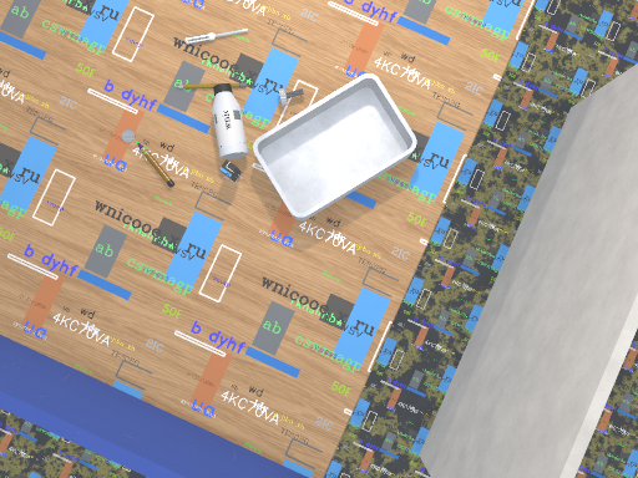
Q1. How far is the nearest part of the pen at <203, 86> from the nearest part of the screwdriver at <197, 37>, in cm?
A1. 6.8

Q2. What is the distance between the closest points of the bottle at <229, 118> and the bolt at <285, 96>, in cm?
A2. 6.9

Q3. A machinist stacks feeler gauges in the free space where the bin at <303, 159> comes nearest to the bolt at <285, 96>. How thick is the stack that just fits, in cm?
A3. 3.2

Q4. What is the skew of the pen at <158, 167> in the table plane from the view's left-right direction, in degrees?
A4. 51

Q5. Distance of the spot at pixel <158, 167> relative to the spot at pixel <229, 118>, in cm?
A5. 14.8

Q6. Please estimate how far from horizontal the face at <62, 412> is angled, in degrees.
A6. 89

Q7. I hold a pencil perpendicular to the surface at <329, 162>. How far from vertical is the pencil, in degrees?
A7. 0

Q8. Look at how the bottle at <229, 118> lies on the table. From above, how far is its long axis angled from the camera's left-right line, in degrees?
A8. 80

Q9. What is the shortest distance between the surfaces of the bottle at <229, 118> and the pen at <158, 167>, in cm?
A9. 9.0

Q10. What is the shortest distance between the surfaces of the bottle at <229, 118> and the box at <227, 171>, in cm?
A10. 1.0

